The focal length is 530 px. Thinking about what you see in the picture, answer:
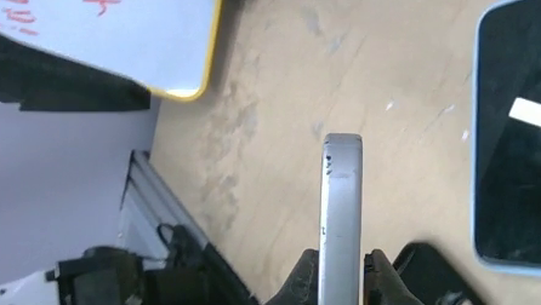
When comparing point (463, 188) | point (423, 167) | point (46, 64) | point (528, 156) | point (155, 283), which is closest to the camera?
point (46, 64)

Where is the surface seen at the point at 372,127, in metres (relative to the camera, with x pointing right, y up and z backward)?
(0.076, 0.018, -0.384)

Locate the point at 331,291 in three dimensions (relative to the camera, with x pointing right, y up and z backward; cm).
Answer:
(1.1, -2.5, -9.4)

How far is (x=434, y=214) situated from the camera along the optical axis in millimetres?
328

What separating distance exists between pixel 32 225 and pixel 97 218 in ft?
0.282

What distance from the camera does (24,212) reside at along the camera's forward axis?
30.48 inches

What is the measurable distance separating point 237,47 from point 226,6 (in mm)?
55

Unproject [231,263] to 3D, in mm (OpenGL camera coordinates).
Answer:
(-40, -116, -551)

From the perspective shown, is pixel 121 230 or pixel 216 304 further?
pixel 121 230

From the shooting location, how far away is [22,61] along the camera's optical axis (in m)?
0.189

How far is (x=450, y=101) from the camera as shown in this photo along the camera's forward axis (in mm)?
326

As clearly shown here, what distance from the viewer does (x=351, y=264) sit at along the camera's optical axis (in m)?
0.095

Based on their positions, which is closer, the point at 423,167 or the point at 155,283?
the point at 423,167

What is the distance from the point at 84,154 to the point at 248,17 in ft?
1.156

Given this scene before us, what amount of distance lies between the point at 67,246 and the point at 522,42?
0.729 m

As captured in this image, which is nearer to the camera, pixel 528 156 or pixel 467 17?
pixel 528 156

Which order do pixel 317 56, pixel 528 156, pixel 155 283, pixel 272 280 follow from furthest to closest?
pixel 155 283, pixel 272 280, pixel 317 56, pixel 528 156

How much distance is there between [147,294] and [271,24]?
285 mm

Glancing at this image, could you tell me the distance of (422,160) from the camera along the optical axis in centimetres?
34.1

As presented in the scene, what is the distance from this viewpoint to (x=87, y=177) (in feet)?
2.606

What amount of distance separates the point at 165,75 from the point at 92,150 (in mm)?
253

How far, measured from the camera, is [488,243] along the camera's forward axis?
10.93 inches

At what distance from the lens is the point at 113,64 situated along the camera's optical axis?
58.9cm
